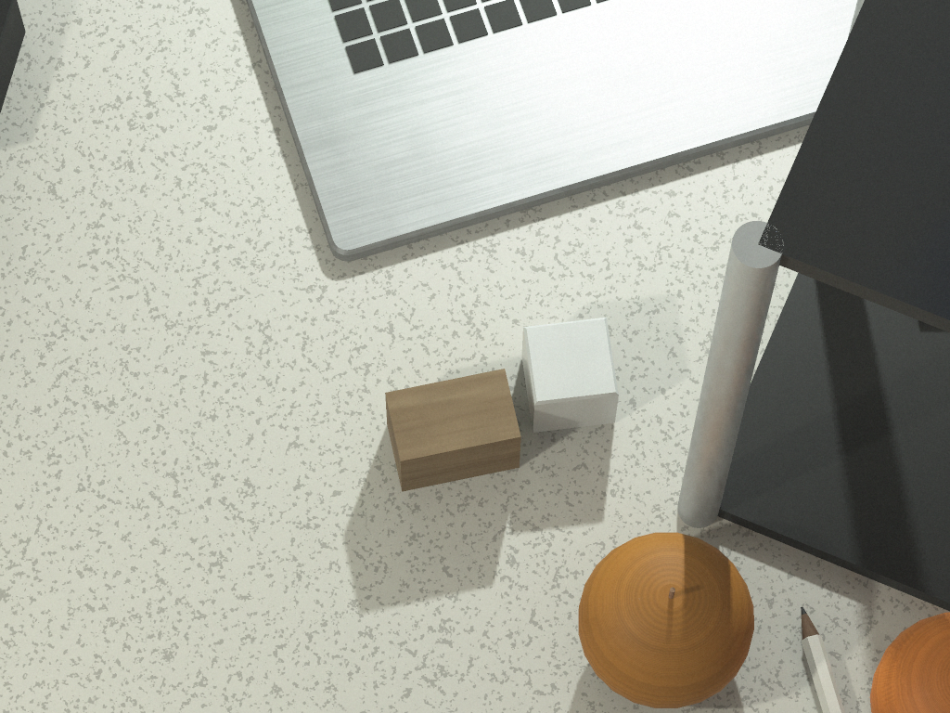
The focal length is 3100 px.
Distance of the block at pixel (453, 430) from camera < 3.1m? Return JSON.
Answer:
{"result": true}
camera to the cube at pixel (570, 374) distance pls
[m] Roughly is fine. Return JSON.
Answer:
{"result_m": 1.5}
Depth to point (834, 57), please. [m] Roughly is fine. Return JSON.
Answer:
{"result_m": 1.6}
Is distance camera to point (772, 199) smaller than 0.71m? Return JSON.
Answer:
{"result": false}
